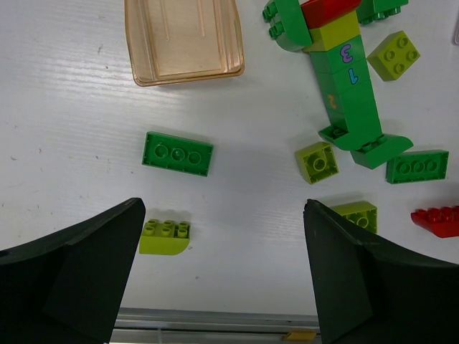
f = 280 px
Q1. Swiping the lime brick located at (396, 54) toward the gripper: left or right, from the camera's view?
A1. left

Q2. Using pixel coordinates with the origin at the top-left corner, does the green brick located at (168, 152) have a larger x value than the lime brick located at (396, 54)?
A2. no

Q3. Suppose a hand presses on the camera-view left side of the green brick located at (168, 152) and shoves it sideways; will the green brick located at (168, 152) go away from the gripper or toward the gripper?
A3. toward the gripper

